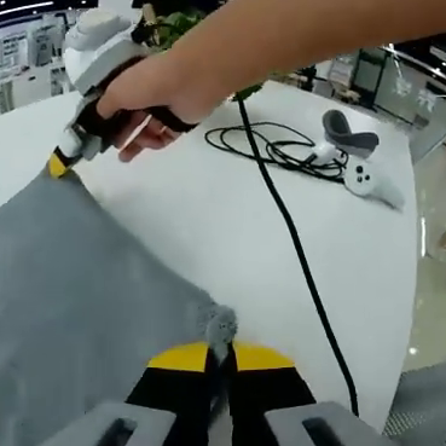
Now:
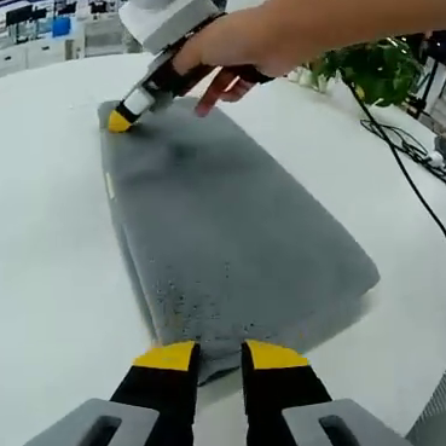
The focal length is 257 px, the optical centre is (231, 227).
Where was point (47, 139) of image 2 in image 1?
out of view
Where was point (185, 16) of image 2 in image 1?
moved
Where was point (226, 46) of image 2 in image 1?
moved
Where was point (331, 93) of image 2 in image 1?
hidden
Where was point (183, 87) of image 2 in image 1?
moved
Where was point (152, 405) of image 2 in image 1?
on the gripper
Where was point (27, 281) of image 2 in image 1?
out of view
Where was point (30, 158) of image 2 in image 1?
out of view
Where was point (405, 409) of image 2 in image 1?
out of view
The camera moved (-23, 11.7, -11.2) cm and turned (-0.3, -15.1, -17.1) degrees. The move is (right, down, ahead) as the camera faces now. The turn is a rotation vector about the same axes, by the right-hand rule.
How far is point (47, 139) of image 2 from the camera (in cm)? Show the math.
Same point in image 1: out of view, so can't triangulate
Estimated depth ≈ 26.3 cm
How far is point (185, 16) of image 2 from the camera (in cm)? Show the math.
Same point in image 1: it moved, so can't triangulate
Estimated depth ≈ 15.1 cm
